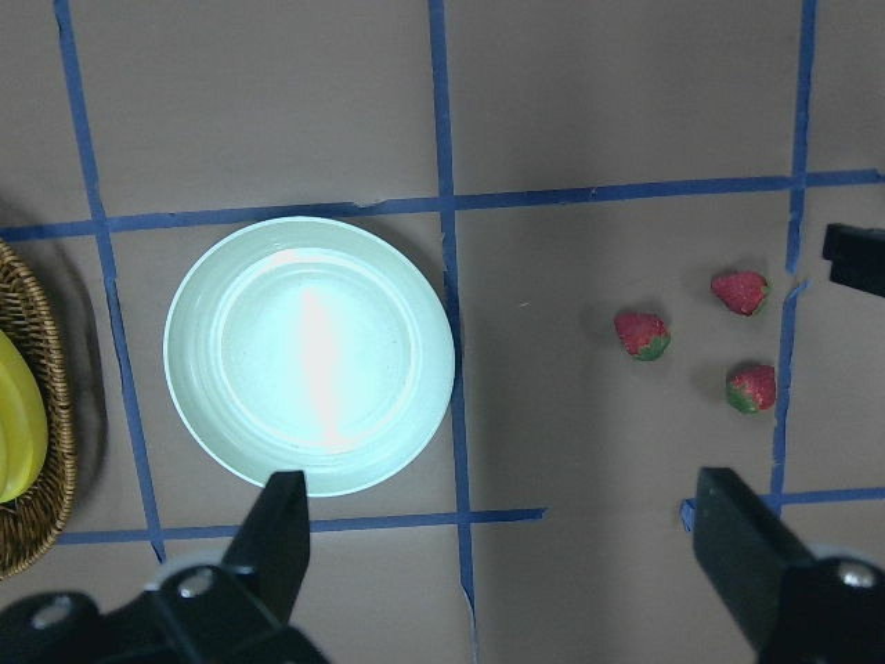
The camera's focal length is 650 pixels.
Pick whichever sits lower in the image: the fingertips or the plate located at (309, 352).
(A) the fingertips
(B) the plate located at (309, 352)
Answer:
A
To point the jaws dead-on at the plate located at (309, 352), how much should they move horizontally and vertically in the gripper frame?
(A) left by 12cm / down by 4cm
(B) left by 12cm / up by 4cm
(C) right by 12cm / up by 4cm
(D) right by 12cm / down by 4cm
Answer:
A
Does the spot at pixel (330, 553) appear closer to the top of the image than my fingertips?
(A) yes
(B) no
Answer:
B
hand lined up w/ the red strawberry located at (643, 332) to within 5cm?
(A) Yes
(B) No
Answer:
B
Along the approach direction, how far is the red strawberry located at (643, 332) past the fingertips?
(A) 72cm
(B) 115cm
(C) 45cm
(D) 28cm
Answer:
D
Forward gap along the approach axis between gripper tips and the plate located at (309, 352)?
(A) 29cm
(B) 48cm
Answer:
A
